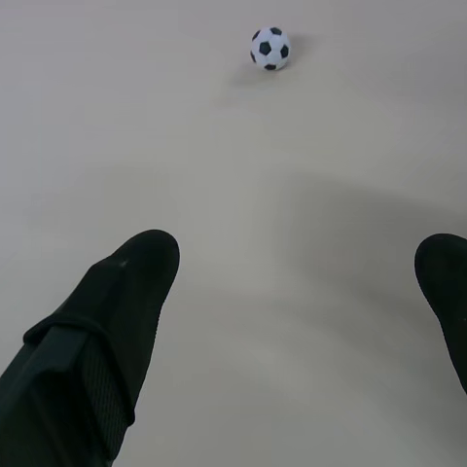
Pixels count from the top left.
Prompt: 0.43 inches of clearance, enough for the soccer ball at (271, 49)?
Options: Yes | No
Response: No

Prompt: Estimate the distance between the camera and the soccer ball at (271, 49).
Options: 3.9 inches | 8.5 inches | 5.8 inches | 12.4 inches
Response: 8.5 inches

